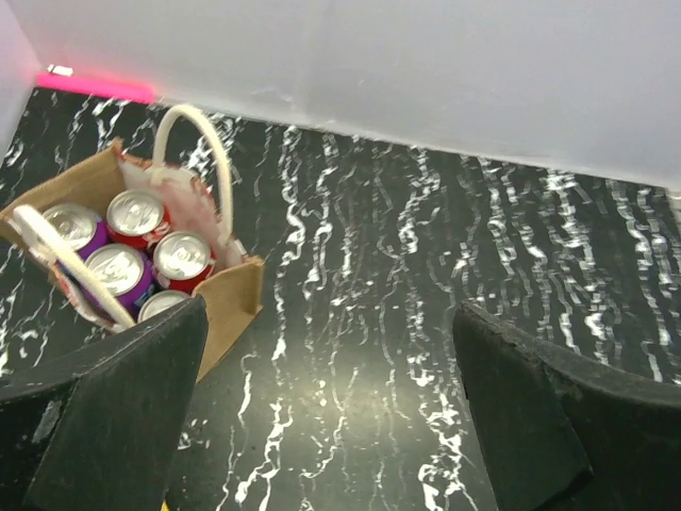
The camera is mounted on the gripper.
### How far into the scene is the red can seen at [181, 256], counting from the camera (centimeters)? A rough figure will do. Tell me briefly.
Somewhere near 42 cm.

### How far into the scene is the canvas bag seen at [232, 302], counting from the camera (centimeters)? A rough figure will do. Tell me briefly.
Somewhere near 46 cm.

### How far into the scene is the surface at [502, 75], counting from the camera (centimeters)? A rough figure will do. Tell me briefly.
Somewhere near 59 cm.

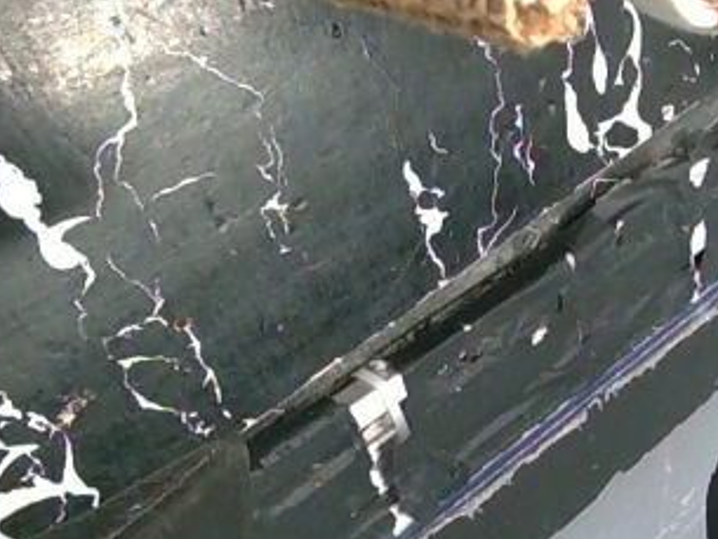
### How far into the scene is the table seen at [34, 243], counting from the camera (centimeters)? A rough figure will do. Tell me briefly.
Somewhere near 22 cm.

### How far into the scene is the surface at [702, 398], counting from the camera (centimeters)? A rough figure will do. Tell me briefly.
Somewhere near 40 cm.

### How far into the scene is the surface at [43, 92], counting from the camera (centimeters)? A rough figure will do. Tell me briefly.
Somewhere near 21 cm.

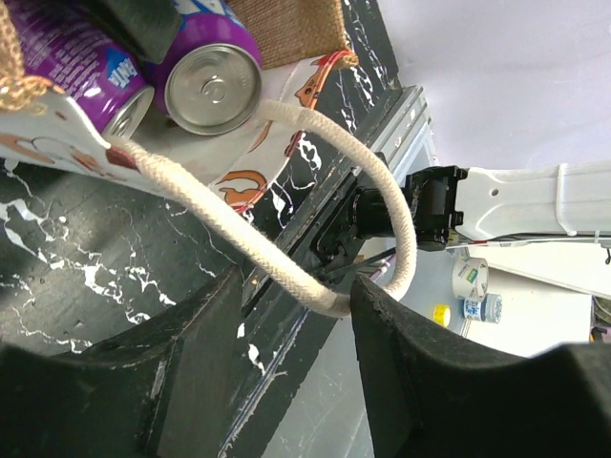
### How far into the scene is the surface at [276, 127], counting from the camera (centimeters)? A rough figure will do. Tell me briefly.
Somewhere near 20 cm.

### How far into the scene is the surface at [373, 107], counting from the camera (centimeters)? A rough figure will do. Tell me briefly.
Somewhere near 53 cm.

### How far into the scene is the surface at [499, 155], counting from the camera (centimeters)? A rough figure will do. Tell me briefly.
Somewhere near 64 cm.

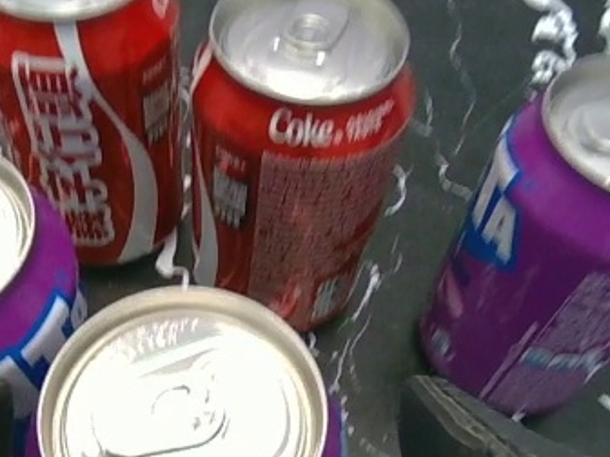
### How far into the scene is the surface at [607, 240], counting from the camera (centimeters)? A rough figure will do. Tell me briefly.
Somewhere near 18 cm.

### How far into the scene is the purple can seen at [187, 448], counting from the camera (centimeters)? A rough figure will do. Tell me briefly.
Somewhere near 12 cm.

### How far into the scene is the surface at [603, 38], counting from the camera (centimeters)? A rough figure will do. Tell me briefly.
Somewhere near 41 cm.

